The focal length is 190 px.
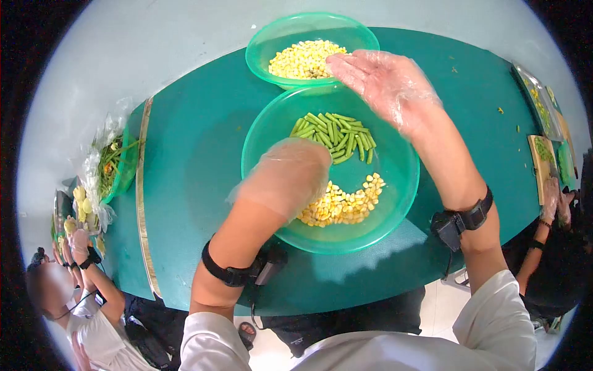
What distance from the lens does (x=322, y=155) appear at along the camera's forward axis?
0.218 m

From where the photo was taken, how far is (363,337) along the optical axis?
329mm

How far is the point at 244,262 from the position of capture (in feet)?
0.653

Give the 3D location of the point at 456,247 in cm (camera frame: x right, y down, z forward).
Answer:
(22.7, 7.8, 21.5)

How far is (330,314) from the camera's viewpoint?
0.368 m

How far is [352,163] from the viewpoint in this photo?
301 mm

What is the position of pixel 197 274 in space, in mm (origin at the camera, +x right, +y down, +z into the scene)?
(-150, 107, 213)

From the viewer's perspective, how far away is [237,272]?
20.6 cm

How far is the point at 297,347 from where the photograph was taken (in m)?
0.367

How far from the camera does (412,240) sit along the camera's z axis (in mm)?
283

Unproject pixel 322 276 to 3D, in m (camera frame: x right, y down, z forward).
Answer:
(0.024, 0.128, 0.283)

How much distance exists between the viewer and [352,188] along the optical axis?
11.71 inches
